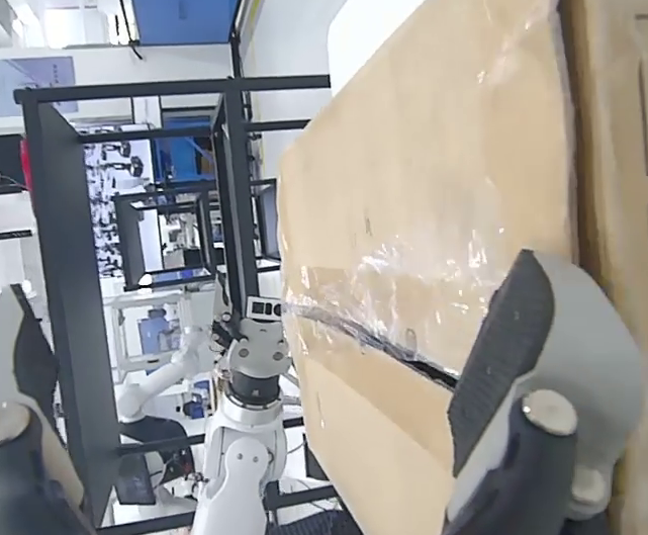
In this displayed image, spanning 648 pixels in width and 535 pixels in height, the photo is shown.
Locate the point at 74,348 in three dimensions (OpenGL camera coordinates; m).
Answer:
(-0.429, -0.146, -0.809)

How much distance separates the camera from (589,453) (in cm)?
8.3

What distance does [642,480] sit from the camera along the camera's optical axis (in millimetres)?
125

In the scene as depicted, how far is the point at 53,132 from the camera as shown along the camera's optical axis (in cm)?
82.2

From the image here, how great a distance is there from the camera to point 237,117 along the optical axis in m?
0.806

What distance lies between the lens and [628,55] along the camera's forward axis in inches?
4.49

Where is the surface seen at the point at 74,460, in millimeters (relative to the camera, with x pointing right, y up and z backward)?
(-413, -324, -788)

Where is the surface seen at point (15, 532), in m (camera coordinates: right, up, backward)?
(-0.042, -0.036, -0.064)

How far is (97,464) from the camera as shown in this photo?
0.871 meters

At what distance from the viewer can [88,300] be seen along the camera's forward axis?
95.4 cm

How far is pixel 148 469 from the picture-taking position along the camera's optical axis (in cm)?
158.6

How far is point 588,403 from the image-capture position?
3.31 inches
